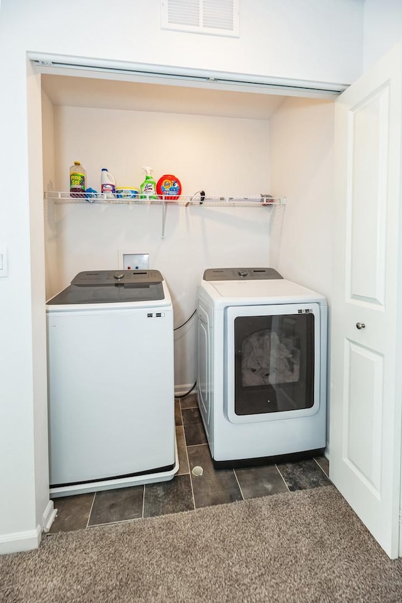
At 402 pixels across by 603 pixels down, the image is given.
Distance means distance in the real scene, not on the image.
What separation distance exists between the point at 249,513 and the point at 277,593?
14.4 inches

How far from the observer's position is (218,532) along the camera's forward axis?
1389mm

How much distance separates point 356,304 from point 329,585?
1.12m

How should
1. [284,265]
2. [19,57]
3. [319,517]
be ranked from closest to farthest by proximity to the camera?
1. [19,57]
2. [319,517]
3. [284,265]

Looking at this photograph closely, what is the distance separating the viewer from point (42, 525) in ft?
4.56

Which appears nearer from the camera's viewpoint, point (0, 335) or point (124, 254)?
point (0, 335)

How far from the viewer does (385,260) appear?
1.25 metres

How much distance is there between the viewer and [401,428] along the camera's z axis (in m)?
1.23

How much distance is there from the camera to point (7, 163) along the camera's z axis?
3.96ft

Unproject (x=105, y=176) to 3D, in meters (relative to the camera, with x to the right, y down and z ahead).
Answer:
(-0.69, -0.91, 2.23)

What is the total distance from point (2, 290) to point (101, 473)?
1075 mm

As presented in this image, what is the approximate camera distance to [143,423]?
65.3 inches

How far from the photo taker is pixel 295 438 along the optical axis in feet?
6.08

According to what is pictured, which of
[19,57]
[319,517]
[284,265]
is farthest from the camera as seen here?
[284,265]

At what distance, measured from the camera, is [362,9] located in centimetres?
144

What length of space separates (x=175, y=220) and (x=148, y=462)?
5.92 ft

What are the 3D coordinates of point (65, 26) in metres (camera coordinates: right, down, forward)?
(-0.53, -1.08, 1.21)

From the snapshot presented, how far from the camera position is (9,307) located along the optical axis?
4.12ft

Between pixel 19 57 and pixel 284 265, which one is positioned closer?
pixel 19 57

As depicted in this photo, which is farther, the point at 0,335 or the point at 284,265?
the point at 284,265

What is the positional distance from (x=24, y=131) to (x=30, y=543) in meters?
1.71

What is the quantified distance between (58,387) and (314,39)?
6.71ft

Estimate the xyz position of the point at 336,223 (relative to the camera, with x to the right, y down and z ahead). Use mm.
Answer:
(690, -395, 1570)
